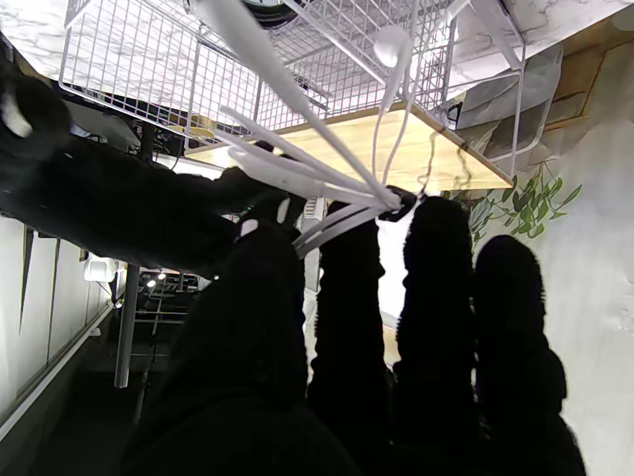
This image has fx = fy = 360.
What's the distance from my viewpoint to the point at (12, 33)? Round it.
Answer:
The distance from the camera to the point at (12, 33) is 65 cm.
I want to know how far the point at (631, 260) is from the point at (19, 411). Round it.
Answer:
Going straight from the point at (631, 260) to the point at (19, 411) covers 471 cm.
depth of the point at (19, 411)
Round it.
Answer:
The point at (19, 411) is at a depth of 352 cm.
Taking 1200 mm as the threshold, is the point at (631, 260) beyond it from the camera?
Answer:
no
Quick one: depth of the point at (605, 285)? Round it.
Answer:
The estimated depth of the point at (605, 285) from the camera is 50 cm.
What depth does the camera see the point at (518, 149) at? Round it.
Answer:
The distance from the camera to the point at (518, 149) is 76 cm.
